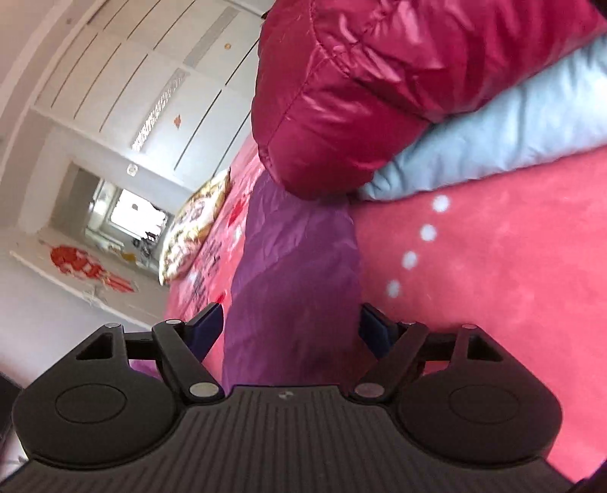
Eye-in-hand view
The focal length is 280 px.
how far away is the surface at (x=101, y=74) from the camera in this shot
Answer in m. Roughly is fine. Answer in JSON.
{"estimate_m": 1.45}
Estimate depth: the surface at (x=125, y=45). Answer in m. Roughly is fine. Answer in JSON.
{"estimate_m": 1.44}
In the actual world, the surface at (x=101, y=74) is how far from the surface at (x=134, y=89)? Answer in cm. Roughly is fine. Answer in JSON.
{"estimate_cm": 38}
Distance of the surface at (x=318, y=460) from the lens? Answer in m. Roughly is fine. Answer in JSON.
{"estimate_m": 0.04}
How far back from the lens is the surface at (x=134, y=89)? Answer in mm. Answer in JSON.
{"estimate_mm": 1591}
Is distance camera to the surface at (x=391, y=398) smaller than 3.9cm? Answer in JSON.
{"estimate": false}
